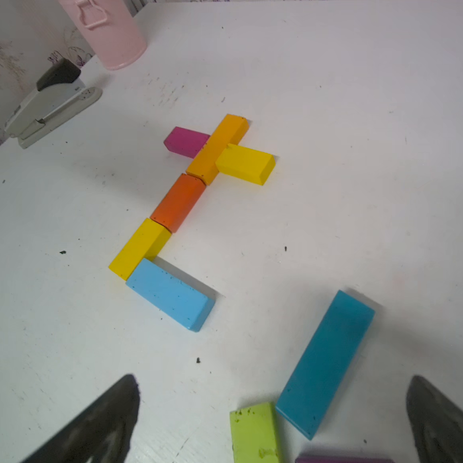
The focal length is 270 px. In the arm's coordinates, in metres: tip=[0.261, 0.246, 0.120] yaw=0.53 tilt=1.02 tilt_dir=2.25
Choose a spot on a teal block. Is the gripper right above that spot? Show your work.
Teal block: at (327, 360)
Going straight down, the gripper lands at: (303, 398)
Error right in the picture ≈ 0.018 m
Error up in the picture ≈ 0.022 m
Picture right, in the arm's axes = (cos(yaw), sin(yaw)) = (cos(0.53), sin(0.53)) = (0.863, 0.506)
Picture up, in the arm's axes = (-sin(yaw), cos(yaw)) = (-0.506, 0.863)
Move = error right × picture right + error up × picture up = 0.018 × (0.863, 0.506) + 0.022 × (-0.506, 0.863) = (0.004, 0.028) m
Target = tip + move = (0.261, 0.246) + (0.004, 0.028) = (0.265, 0.274) m
Distance to move = √(0.004² + 0.028²) = 0.028 m
Lined up (within 0.02 m)? 0.028 ≥ 0.02, so no
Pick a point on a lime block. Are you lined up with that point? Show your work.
Lime block: at (255, 438)
Going straight down, the gripper lands at: (303, 398)
Error right in the picture ≈ -0.031 m
Error up in the picture ≈ -0.021 m
Picture right, in the arm's axes = (cos(yaw), sin(yaw)) = (cos(0.53), sin(0.53)) = (0.863, 0.506)
Picture up, in the arm's axes = (-sin(yaw), cos(yaw)) = (-0.506, 0.863)
Move = error right × picture right + error up × picture up = -0.031 × (0.863, 0.506) + (-0.021) × (-0.506, 0.863) = (-0.016, -0.034) m
Target = tip + move = (0.261, 0.246) + (-0.016, -0.034) = (0.245, 0.212) m
Distance to move = √((-0.016)² + (-0.034)²) = 0.038 m
Lined up (within 0.02 m)? 0.038 ≥ 0.02, so no
